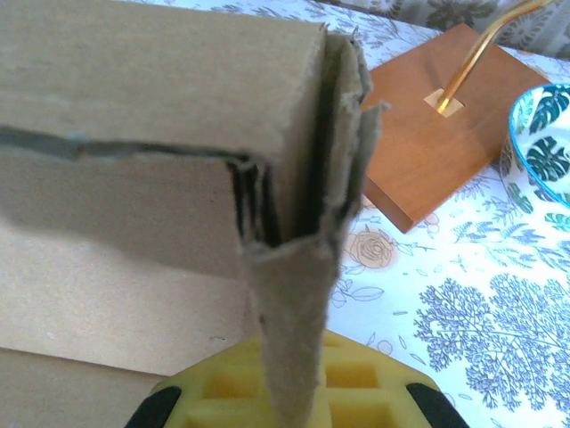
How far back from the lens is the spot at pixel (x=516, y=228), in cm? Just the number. 24.8
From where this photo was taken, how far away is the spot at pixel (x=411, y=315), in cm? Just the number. 21.0
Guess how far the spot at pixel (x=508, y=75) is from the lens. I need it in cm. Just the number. 30.3
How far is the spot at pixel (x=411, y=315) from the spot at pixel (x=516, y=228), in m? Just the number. 0.110
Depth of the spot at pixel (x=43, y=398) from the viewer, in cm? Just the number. 15.4
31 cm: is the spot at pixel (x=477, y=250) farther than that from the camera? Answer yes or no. no
